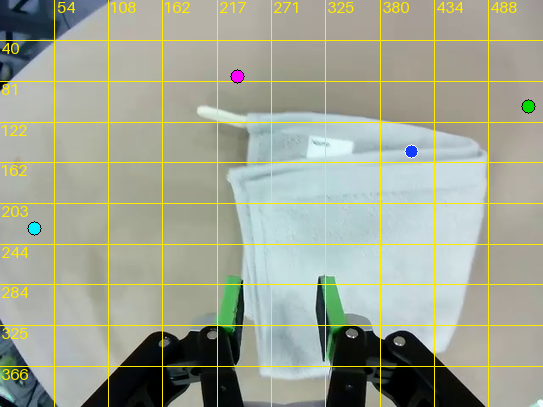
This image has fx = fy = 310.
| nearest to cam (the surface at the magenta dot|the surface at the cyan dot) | the surface at the magenta dot |
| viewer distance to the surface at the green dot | 17.5 centimeters |
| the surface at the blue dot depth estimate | 19.7 centimeters |
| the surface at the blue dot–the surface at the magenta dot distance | 13.4 centimeters |
